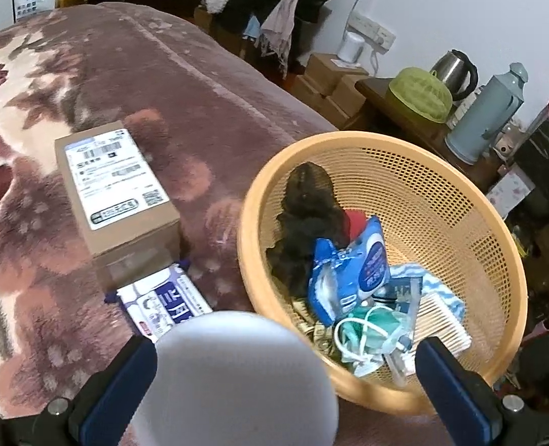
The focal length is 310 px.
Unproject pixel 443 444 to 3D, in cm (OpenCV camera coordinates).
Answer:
(17.5, 22.7, 22.8)

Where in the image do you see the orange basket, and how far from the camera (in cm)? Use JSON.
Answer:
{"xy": [501, 267], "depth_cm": 26.2}

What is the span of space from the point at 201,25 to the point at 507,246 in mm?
2001

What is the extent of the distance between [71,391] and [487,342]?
14.84 inches

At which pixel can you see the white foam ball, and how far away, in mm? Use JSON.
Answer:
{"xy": [235, 410], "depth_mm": 116}

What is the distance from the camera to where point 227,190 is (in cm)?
36.9

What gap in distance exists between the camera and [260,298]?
0.196 meters

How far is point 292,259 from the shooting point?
252mm

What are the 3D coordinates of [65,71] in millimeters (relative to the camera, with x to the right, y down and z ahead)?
(-391, -292, 436)

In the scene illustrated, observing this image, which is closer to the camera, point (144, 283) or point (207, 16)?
point (144, 283)

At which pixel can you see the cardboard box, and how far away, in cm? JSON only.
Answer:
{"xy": [116, 188], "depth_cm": 26.0}

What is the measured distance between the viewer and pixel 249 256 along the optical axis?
0.213 m

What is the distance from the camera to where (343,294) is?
24.3 centimetres

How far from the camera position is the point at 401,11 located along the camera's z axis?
112.9cm

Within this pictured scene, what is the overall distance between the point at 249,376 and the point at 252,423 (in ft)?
0.072

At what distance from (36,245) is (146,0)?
2084mm

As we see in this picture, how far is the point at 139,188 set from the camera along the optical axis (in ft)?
0.876

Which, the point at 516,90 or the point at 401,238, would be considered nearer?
the point at 401,238

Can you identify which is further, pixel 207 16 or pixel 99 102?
pixel 207 16

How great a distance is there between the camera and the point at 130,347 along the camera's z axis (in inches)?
3.61
